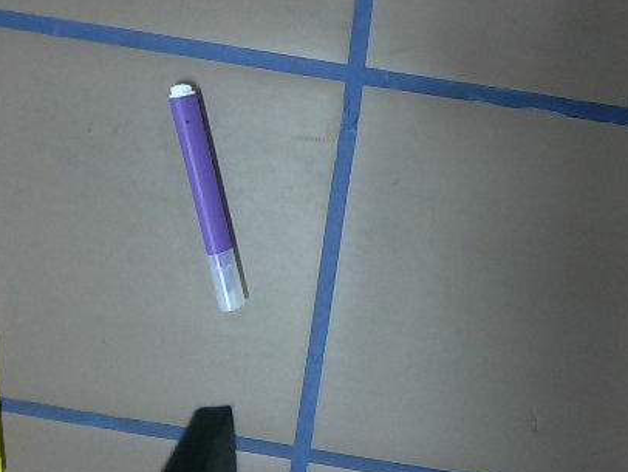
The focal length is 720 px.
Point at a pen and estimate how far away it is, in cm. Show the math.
Pixel: (184, 102)
Opposite edges: (181, 84), (234, 309)
Apparent span = sqrt((234 - 181)^2 + (309 - 84)^2) = 231 px
Real span ≈ 13.5 cm
Depth = focal length * real span / apparent span = 720 * 13.5 / 231 = 42.1 cm
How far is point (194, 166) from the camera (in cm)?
40.6
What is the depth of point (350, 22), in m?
0.400
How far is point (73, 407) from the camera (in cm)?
45.1
